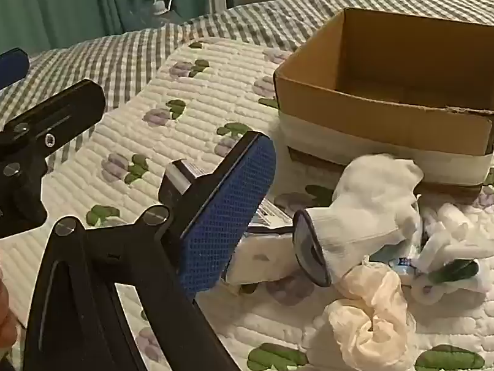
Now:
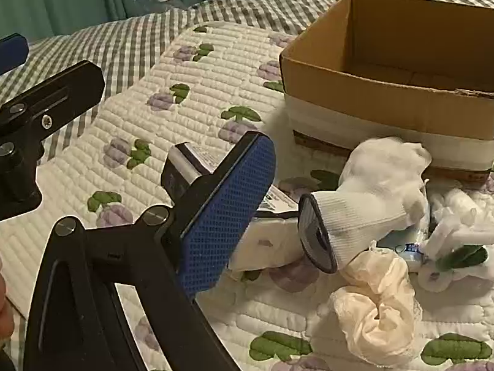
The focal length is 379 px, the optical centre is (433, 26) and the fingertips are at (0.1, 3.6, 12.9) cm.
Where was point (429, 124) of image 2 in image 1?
[421, 141]
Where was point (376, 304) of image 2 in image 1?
[370, 316]
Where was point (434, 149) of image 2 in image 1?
[426, 165]
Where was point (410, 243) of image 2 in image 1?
[402, 257]
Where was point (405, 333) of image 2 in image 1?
[398, 344]
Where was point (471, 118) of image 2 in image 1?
[461, 134]
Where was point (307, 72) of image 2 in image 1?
[301, 90]
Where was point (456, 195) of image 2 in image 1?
[448, 210]
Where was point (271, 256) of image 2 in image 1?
[267, 270]
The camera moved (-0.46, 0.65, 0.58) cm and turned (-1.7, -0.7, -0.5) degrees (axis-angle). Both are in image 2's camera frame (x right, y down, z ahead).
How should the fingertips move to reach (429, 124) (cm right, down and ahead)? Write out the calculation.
In image 1: (421, 141)
Lens distortion: small
Corrected for the turn = (421, 141) rotated by (1.7, 0.7, 0.5) degrees = (425, 129)
Shift in y = 129 - 124 = 5 px, too small to triangulate
Estimated depth ~ 32.4 cm
Right of the camera ~ -0.3 cm
Down from the camera ~ 8.6 cm
From the fingertips = (right, down, depth) - fingertips = (-0.3, 8.6, 32.4) - (0.1, 3.6, 12.9) = (-0.4, 5.0, 19.5) cm
Between the fingers? no
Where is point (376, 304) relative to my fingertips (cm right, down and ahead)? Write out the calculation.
In image 1: (370, 316)
Lens distortion: too large to triangulate
Estimated depth ~ 19.3 cm
Right of the camera ~ -3.7 cm
Down from the camera ~ 17.8 cm
From the fingertips = (right, down, depth) - fingertips = (-3.7, 17.8, 19.3) - (0.1, 3.6, 12.9) = (-3.8, 14.2, 6.4) cm
Between the fingers? no
